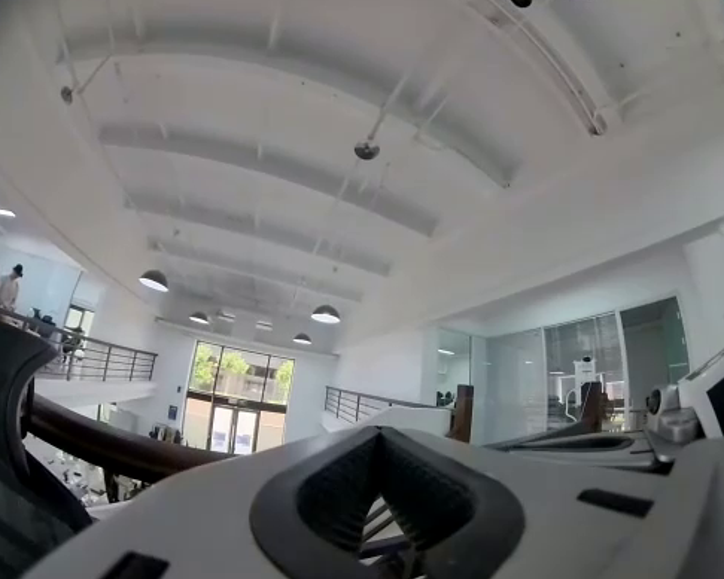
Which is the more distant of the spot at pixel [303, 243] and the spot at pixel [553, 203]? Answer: spot at pixel [303, 243]
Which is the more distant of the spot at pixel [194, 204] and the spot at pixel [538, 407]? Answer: spot at pixel [194, 204]
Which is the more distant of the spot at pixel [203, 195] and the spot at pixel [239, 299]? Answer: spot at pixel [239, 299]
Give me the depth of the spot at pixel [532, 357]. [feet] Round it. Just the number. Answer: 11
